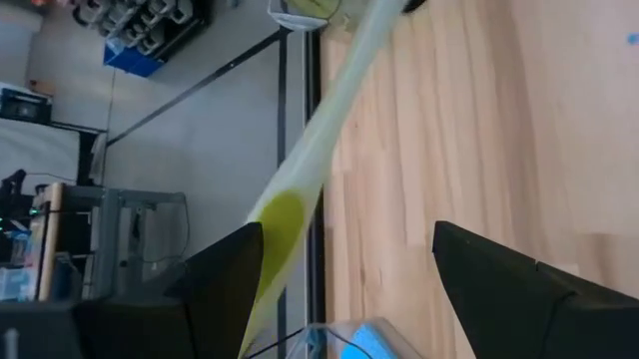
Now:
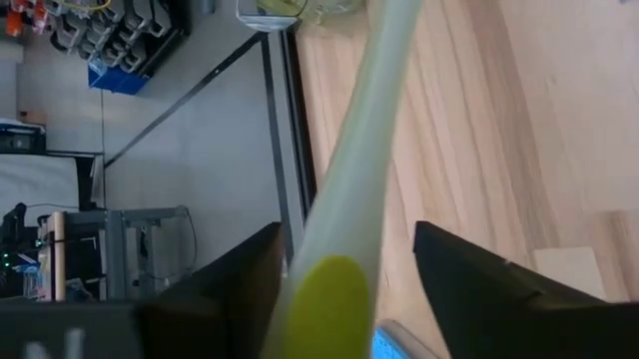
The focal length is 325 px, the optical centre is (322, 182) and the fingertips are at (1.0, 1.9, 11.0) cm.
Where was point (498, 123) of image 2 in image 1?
[504, 140]
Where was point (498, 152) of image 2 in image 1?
[501, 168]
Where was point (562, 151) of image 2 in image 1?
[560, 173]
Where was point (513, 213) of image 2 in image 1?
[509, 227]
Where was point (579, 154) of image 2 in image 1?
[575, 177]
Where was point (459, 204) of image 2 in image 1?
[459, 214]
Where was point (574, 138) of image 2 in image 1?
[572, 162]
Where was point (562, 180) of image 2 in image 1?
[557, 201]
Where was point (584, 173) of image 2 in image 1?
[578, 195]
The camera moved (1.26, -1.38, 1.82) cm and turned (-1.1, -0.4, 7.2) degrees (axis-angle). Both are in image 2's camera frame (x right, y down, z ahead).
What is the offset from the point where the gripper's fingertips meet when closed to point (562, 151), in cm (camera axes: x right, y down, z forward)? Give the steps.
Match in image 1: (560, 173)
Lens distortion: small, but the parallax is too slight for a reliable depth
Depth ~ 27.3 cm
Right of the camera ~ 20.5 cm
Down from the camera ~ -2.7 cm
Offset = (right, down, depth) - fingertips = (20.5, -2.7, 27.3) - (1.0, 1.9, 11.0) = (19.5, -4.6, 16.3) cm
Between the fingers? no
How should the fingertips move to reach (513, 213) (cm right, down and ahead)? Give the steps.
Match in image 1: (509, 227)
Lens distortion: small
Without the rotation = (509, 227) rotated by (1.1, 0.4, -7.2) degrees = (515, 197)
Parallax in y = 197 - 213 = -16 px
Pixels from centre = 197 - 182 = 15 px
Depth = (focal length * move down - pixels from centre * move ahead) / parallax = (325 * (-1.38) - 15 * 1.82) / (-16) = (-448.5 - 27.3) / (-16) = -475.8 / (-16) = 29.7 cm
Right of the camera ~ 17.7 cm
Down from the camera ~ 2.9 cm
Offset = (right, down, depth) - fingertips = (17.7, 2.9, 29.7) - (1.0, 1.9, 11.0) = (16.7, 1.0, 18.7) cm
Between the fingers? no
